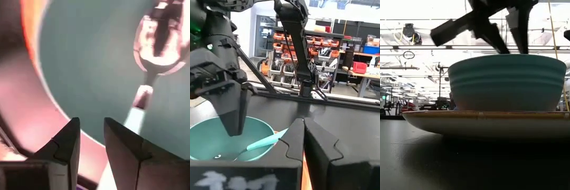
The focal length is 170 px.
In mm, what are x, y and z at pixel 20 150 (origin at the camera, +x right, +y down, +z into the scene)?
(-276, 205, 607)

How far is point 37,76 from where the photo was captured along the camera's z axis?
265 millimetres

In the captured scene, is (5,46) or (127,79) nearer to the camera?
(127,79)

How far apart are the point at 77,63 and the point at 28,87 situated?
0.611 feet

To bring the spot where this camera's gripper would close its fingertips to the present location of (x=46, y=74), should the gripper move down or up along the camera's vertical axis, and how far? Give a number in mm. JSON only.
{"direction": "up", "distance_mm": 36}

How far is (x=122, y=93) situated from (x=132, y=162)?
0.107m

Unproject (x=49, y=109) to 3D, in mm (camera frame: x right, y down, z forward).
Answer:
(-86, 27, 317)

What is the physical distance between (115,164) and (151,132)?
87 millimetres

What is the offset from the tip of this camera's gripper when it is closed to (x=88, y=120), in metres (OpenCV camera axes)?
(-0.005, 0.004, 0.048)

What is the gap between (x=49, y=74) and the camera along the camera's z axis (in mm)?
128

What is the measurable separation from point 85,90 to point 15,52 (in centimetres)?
15.4

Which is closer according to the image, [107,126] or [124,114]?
[107,126]

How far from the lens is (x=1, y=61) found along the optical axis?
27.8 centimetres

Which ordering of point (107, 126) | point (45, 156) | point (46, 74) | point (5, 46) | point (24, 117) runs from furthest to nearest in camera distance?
point (24, 117)
point (5, 46)
point (46, 74)
point (107, 126)
point (45, 156)

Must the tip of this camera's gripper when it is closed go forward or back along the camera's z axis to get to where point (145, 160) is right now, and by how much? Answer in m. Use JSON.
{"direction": "back", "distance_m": 0.051}

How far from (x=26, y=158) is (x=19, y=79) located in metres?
0.428

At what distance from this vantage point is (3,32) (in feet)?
0.752

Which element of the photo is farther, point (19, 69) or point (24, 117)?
point (24, 117)

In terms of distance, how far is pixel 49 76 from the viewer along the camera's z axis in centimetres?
12.8

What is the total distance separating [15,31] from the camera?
218mm

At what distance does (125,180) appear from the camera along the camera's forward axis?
0.244 feet

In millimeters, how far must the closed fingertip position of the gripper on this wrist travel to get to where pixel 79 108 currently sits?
48

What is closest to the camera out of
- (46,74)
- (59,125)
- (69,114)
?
(46,74)

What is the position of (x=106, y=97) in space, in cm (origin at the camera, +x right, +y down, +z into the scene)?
(1.0, 0.2, 16.6)

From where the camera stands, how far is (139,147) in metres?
0.069

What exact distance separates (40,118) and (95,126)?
9.25 inches

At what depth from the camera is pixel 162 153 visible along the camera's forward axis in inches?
2.53
